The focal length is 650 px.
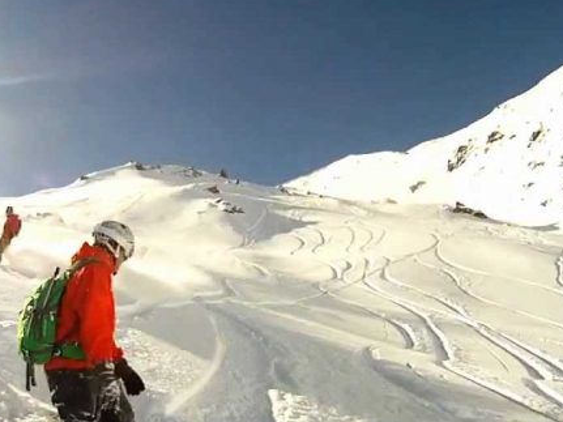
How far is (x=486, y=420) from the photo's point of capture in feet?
25.9

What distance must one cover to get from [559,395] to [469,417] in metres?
2.55

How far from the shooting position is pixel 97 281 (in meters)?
4.30

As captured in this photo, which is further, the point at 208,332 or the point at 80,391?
the point at 208,332

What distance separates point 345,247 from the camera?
32.8 meters

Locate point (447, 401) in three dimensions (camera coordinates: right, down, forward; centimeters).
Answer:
(208, 243, 851)

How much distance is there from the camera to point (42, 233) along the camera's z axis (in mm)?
28520

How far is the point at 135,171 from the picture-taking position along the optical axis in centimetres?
7773

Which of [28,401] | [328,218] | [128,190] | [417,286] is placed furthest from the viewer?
[128,190]

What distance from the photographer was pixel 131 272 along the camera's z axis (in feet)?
53.1

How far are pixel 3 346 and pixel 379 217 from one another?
38.3 metres

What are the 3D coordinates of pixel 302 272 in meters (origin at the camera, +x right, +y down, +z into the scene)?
(0.76, 2.35, 24.95)

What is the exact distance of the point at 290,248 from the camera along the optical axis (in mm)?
34754

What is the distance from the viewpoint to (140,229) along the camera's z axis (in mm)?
41211

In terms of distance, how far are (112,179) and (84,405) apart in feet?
231

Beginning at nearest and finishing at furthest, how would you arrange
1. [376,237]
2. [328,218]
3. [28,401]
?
[28,401] < [376,237] < [328,218]

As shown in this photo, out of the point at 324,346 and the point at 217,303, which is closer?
the point at 324,346

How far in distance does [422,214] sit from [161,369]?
37878mm

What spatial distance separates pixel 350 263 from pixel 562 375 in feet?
52.8

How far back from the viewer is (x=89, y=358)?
13.9ft

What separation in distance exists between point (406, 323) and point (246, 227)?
27.4 metres

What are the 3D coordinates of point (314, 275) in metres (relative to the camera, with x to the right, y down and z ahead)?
(1.17, 2.37, 24.21)

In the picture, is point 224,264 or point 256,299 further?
point 224,264
